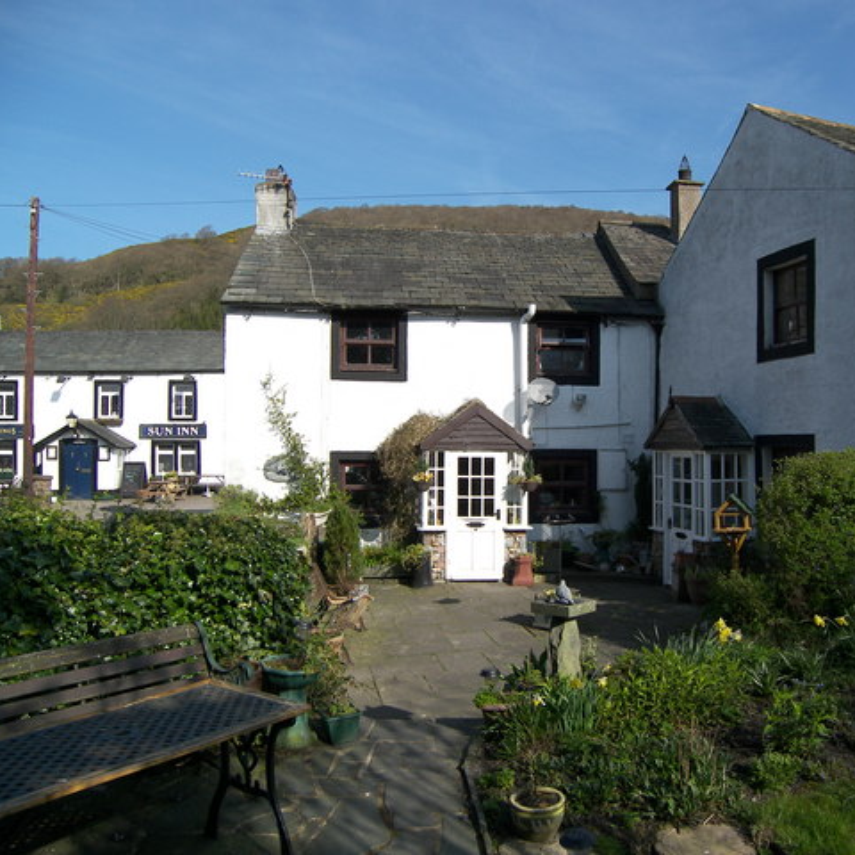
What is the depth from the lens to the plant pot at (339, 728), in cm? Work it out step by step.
Opposite edges: (312, 726), (360, 726)
True size across the line of sight: about 37.3 cm
Apparent size = 360 - 312 = 48 px
Focal length: about 720 px
Depth = focal length * true size / apparent size = 720 * 37.3 / 48 = 559.5 cm
